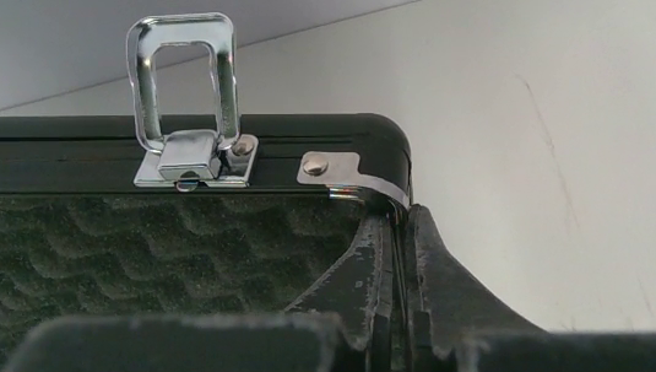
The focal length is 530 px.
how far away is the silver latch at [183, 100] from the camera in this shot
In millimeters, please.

409

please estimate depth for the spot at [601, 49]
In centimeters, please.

35.3

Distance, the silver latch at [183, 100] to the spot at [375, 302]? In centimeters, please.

35.5

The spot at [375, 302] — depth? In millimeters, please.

83

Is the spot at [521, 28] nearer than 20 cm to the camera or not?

nope

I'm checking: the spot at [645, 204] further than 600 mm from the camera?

nope

